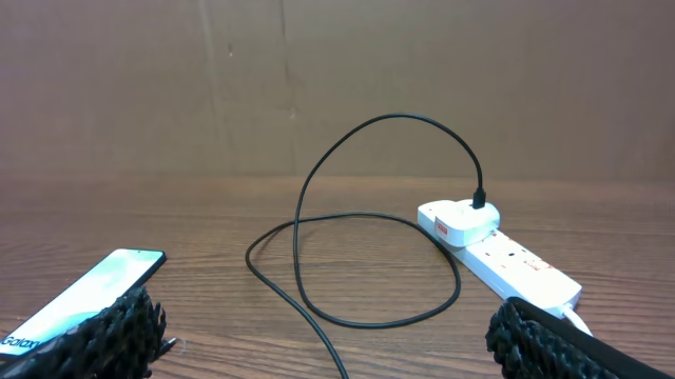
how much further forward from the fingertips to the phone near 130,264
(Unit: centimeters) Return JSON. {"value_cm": 25.9}
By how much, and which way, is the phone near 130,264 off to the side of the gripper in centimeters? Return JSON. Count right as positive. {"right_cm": -24.7}
